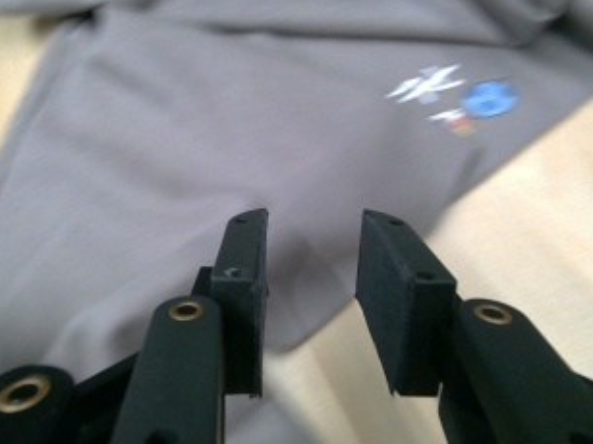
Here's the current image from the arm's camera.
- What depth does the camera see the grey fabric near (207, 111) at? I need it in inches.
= 7.7
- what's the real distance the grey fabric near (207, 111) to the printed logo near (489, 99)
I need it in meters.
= 0.123
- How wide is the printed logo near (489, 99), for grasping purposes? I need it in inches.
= 0.8
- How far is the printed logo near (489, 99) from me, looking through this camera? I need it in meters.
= 0.175
